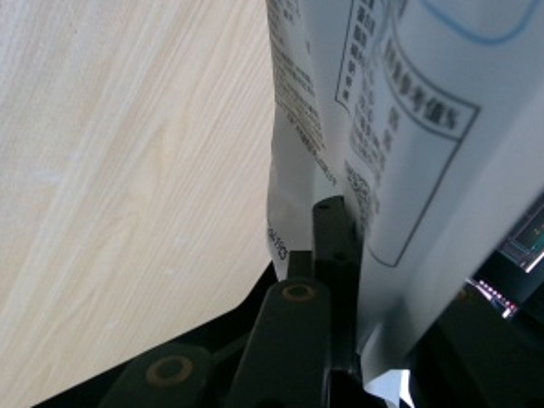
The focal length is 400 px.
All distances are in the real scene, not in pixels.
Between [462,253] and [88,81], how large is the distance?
22.0 cm

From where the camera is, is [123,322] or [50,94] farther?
[123,322]

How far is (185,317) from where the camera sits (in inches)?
20.83

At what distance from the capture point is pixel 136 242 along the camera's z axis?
344 mm

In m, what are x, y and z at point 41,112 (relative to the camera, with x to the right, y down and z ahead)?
(-0.115, -0.046, 0.213)

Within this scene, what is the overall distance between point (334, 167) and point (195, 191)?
0.268 metres

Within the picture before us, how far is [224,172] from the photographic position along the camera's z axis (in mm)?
375

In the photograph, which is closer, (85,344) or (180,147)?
(180,147)

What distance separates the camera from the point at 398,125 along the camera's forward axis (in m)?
0.053

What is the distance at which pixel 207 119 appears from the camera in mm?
310

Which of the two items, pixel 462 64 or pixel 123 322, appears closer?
pixel 462 64

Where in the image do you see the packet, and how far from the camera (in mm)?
[407,105], 50 mm

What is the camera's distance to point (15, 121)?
8.19 inches

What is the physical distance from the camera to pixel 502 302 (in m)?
1.413

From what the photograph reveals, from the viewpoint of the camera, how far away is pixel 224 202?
409 mm

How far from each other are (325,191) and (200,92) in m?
0.193

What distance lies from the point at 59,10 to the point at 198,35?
8.3 centimetres

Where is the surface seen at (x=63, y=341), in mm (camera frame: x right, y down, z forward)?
(-174, 116, 357)
